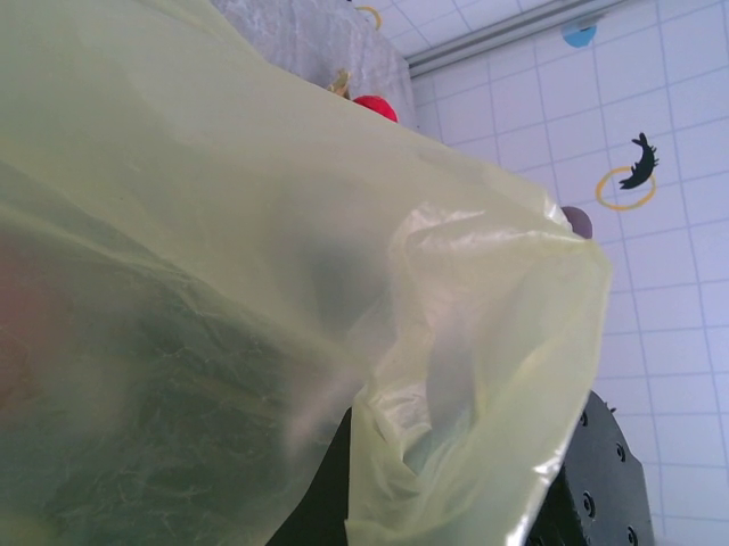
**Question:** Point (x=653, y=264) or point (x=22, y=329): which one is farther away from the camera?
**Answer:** Point (x=653, y=264).

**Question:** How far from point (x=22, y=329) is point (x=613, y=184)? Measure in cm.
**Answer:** 74.4 centimeters.

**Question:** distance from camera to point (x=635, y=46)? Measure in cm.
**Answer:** 65.9 centimeters.

